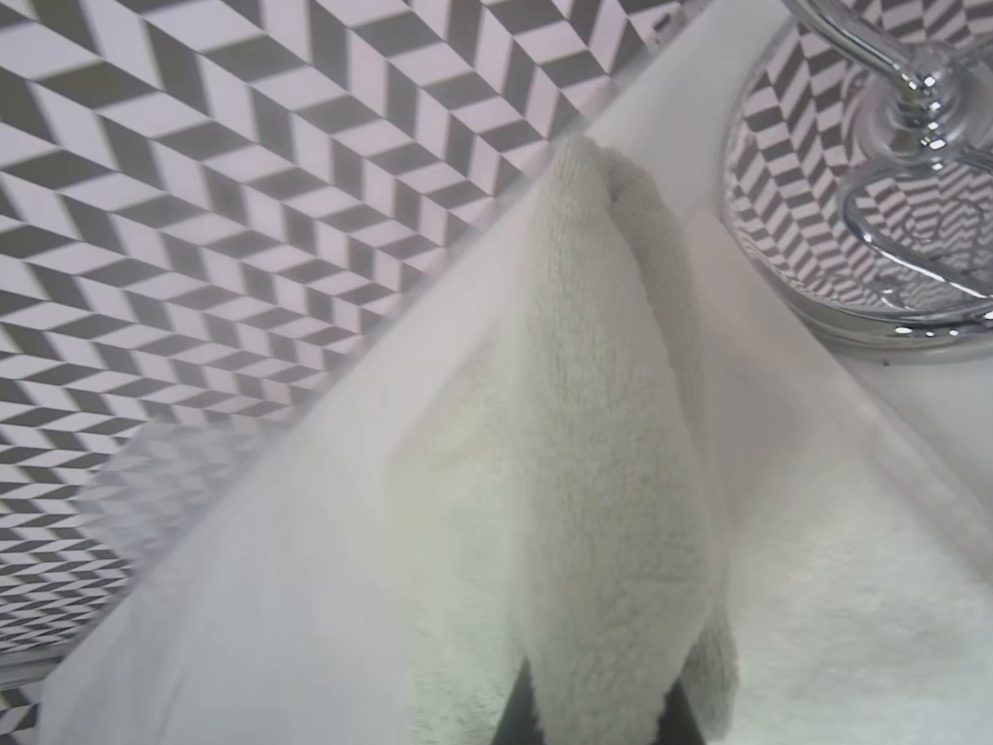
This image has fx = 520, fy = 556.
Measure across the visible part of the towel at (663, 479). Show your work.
Real size ≈ 24.5 cm
Edges: (390, 479), (955, 479)
Size in pixels = 955 − 390 = 565 px
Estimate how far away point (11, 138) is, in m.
0.230
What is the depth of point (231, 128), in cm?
25.8
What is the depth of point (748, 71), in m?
0.237
